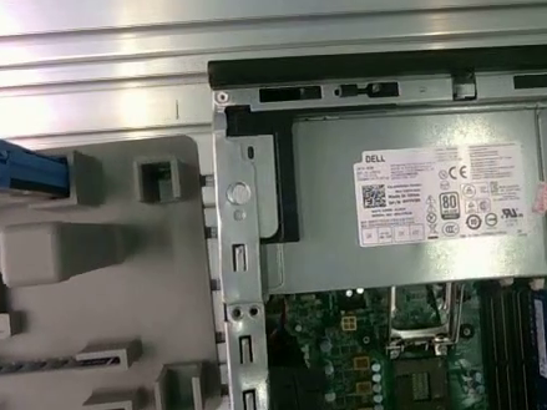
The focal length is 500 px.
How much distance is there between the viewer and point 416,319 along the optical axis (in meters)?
0.36

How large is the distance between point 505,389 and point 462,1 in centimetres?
29.7

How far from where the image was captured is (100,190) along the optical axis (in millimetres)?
364

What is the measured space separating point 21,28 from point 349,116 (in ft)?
0.96

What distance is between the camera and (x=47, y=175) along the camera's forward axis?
0.987 ft

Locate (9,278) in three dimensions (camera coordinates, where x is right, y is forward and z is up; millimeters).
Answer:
(-123, 226, -34)

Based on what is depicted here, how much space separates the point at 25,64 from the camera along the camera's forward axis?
1.228 feet

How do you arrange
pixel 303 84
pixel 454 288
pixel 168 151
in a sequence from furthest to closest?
pixel 168 151 → pixel 454 288 → pixel 303 84

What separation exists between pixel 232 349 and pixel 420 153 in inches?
4.66

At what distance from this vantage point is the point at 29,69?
0.37m

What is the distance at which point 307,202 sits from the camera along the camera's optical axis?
0.22 metres

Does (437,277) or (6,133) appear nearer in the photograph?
(437,277)

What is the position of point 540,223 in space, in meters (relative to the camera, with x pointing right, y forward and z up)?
(0.121, 0.224, -0.008)

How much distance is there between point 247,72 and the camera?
20.9 centimetres

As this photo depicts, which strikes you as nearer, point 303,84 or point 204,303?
point 303,84

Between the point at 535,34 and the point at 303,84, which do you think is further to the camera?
the point at 535,34

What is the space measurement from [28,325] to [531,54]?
14.22 inches

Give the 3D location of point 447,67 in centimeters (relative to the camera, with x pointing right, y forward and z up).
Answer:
(7.6, 21.4, 5.9)

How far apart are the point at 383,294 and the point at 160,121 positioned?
211 millimetres

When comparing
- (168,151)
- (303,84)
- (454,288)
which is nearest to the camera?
(303,84)

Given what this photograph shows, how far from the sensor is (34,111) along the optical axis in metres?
0.37

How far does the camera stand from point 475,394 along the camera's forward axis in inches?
14.25

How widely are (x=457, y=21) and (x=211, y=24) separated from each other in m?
0.19
